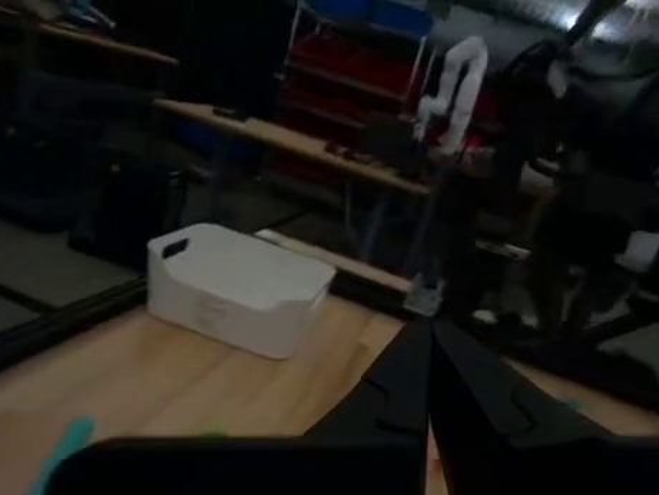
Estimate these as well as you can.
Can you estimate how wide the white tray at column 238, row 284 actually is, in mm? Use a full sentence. Measured across, the white tray at column 238, row 284 comes to 192 mm.
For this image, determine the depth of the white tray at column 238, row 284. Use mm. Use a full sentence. The distance between the lens and the white tray at column 238, row 284 is 613 mm.
